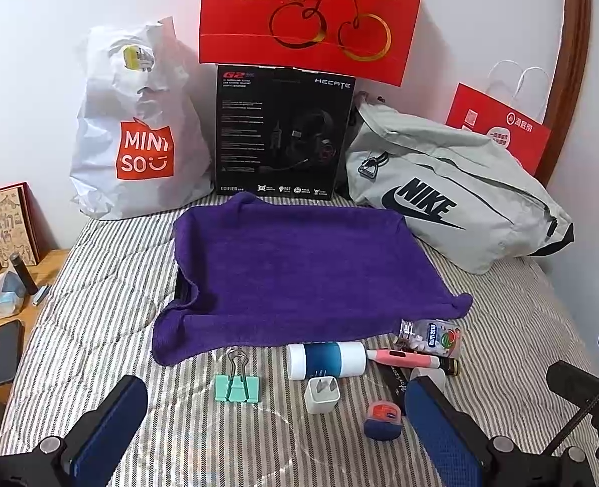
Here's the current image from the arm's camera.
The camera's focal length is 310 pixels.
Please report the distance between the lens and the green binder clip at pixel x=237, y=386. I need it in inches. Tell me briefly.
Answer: I'd say 10.1 in.
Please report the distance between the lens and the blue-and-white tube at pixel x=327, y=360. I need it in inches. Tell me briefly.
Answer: I'd say 10.7 in.
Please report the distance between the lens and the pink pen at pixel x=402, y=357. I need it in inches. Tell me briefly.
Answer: I'd say 11.5 in.
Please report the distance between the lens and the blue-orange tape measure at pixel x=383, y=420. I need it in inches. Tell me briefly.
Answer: I'd say 9.4 in.
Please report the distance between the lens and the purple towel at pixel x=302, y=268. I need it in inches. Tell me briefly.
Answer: I'd say 16.0 in.
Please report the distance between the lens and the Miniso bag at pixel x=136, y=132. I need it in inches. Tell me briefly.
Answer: I'd say 14.2 in.
